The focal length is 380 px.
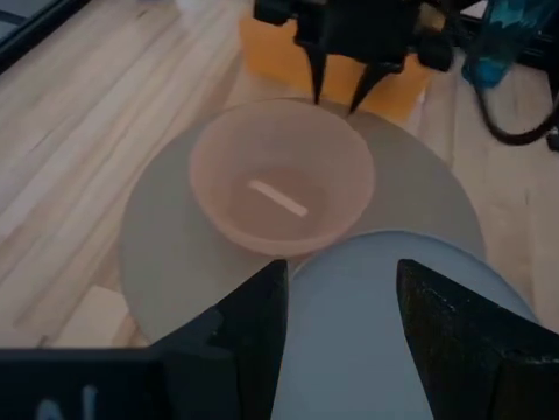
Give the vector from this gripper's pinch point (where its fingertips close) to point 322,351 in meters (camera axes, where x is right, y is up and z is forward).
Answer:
(0.018, -0.104, 0.219)

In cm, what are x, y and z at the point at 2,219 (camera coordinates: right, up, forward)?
(-26.8, -1.0, 39.0)

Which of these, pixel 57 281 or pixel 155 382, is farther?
pixel 57 281

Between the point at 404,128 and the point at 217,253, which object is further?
the point at 404,128

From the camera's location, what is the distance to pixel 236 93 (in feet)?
1.694

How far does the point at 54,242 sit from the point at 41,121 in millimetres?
172

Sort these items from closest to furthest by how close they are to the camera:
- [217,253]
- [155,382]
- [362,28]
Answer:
[155,382]
[362,28]
[217,253]

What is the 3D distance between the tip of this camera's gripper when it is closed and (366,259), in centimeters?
28.0

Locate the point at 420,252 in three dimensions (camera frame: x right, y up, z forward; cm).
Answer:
(14.8, -4.5, 38.3)

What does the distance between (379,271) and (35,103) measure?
45.2cm

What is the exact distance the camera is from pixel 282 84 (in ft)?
1.749

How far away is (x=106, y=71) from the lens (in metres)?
0.525

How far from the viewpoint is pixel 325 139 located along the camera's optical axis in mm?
429

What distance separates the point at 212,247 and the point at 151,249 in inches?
2.26

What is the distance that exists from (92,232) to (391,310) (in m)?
0.301

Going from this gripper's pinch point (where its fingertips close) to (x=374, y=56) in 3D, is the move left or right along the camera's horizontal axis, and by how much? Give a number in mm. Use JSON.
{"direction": "right", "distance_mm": 57}

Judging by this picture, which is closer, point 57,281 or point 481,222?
point 57,281

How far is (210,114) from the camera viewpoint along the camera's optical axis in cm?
49.1

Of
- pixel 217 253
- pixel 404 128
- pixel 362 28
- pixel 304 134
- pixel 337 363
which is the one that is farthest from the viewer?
pixel 404 128

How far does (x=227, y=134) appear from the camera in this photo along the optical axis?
0.393 m

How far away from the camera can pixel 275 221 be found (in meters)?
0.402

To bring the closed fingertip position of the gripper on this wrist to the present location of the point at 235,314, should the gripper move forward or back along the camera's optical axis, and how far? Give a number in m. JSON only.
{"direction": "back", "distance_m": 0.036}

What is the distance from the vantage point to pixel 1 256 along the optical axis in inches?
14.51

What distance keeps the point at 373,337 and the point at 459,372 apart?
0.932ft

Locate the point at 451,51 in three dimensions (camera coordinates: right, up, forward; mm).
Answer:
(152, 140, 320)

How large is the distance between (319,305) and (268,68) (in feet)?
1.117

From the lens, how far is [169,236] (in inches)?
15.23
